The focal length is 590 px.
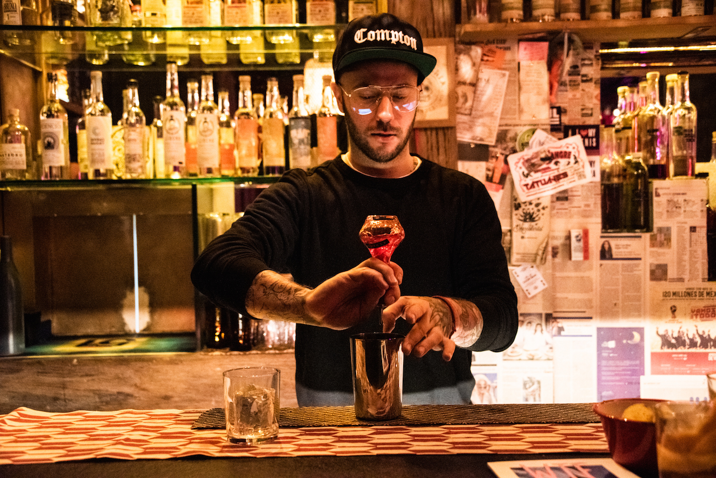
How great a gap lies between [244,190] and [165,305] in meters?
0.60

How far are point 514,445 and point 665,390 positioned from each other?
5.24 feet

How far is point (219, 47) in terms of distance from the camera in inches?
87.4

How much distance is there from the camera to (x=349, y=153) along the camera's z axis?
1718 millimetres

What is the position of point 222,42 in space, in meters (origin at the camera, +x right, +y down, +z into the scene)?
(-0.50, -0.72, 2.18)

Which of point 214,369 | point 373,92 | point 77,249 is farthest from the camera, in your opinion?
point 77,249

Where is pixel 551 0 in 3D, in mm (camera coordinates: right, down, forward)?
(682, -838, 2090)

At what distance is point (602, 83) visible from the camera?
2350 millimetres

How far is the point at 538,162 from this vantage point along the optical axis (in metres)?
2.18

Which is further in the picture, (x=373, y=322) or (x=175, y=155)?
(x=175, y=155)

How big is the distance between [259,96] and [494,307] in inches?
51.8

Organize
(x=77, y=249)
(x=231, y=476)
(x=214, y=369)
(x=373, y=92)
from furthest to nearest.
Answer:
1. (x=77, y=249)
2. (x=214, y=369)
3. (x=373, y=92)
4. (x=231, y=476)

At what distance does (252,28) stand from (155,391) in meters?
1.30

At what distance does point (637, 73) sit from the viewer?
2.32 metres

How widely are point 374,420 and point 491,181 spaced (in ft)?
4.34

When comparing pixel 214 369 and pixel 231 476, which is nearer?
pixel 231 476

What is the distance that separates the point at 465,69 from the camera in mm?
2154

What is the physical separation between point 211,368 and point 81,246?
0.83 metres

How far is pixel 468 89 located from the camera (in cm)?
216

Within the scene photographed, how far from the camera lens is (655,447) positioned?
2.53ft

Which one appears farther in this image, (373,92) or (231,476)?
(373,92)

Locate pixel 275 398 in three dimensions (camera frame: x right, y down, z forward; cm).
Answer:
(-14, 27, 99)

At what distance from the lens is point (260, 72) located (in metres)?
2.37
